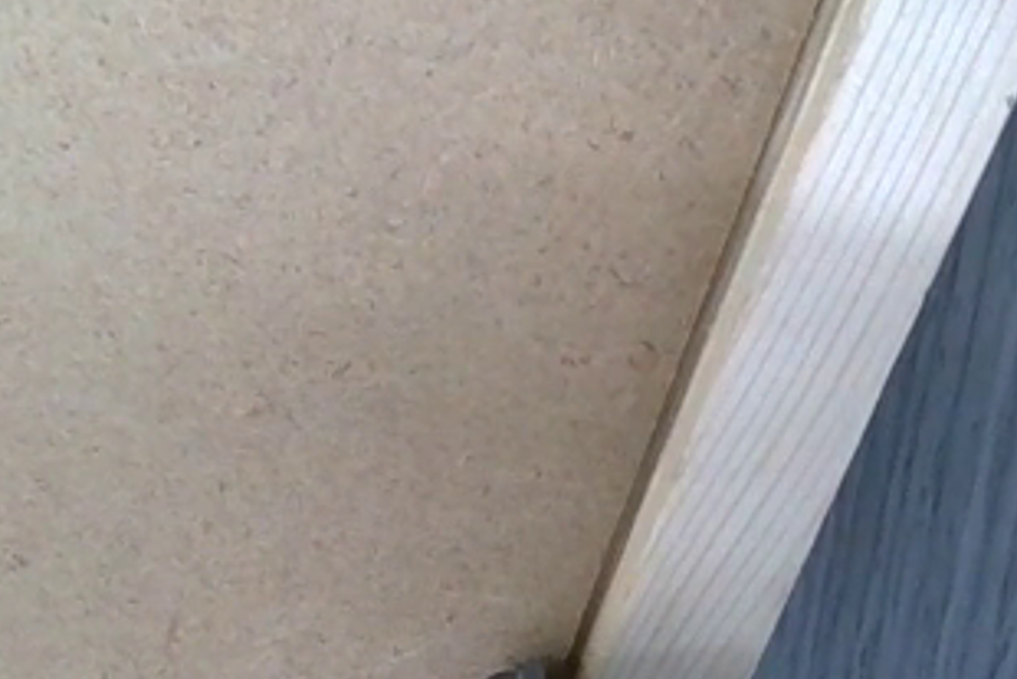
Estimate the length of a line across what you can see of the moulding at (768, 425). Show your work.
Actual size ~ 1.7 cm
Endpoints: (681, 386), (848, 462)
Size in pixels = sqrt((848 - 681)**2 + (462 - 386)**2) = 183 px
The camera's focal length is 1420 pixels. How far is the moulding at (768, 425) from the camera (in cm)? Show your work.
Distance = focal length * actual size / size in pixels = 1420 * 1.7 / 183 = 13.2 cm
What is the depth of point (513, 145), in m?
0.131
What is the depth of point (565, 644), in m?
0.156
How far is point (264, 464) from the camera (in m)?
0.144
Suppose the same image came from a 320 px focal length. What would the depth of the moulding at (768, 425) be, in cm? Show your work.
Distance = focal length * actual size / size in pixels = 320 * 1.7 / 183 = 3.0 cm
